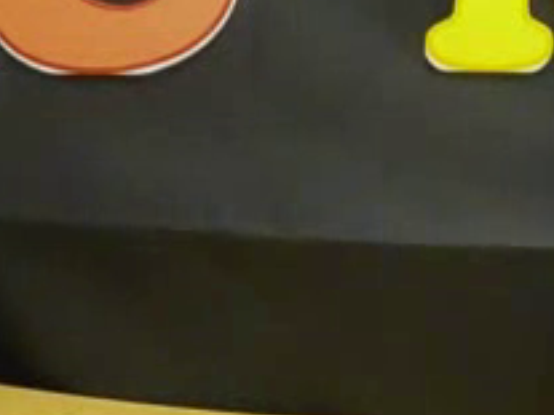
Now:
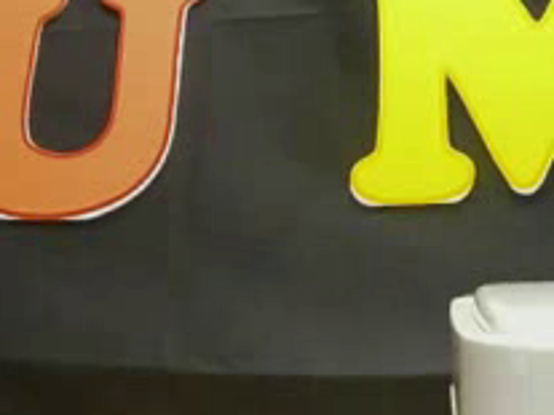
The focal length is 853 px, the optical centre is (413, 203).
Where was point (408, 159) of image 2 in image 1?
[486, 26]
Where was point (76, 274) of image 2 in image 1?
[128, 132]
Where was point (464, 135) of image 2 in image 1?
[544, 5]
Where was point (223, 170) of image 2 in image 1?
[290, 28]
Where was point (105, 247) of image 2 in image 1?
[162, 105]
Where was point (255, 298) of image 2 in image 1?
[324, 164]
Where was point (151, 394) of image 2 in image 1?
[208, 263]
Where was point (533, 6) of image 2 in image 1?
out of view
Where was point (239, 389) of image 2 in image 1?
[303, 258]
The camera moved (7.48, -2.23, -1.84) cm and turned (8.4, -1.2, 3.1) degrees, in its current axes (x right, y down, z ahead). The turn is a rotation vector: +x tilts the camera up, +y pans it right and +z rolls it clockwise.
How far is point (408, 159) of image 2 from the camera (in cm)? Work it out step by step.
In image 1: (486, 26)
Lens distortion: too large to triangulate
Depth by eye ~ 71.4 cm
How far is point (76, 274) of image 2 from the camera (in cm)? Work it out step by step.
In image 1: (128, 132)
Lens distortion: too large to triangulate
Depth by eye ~ 70.5 cm
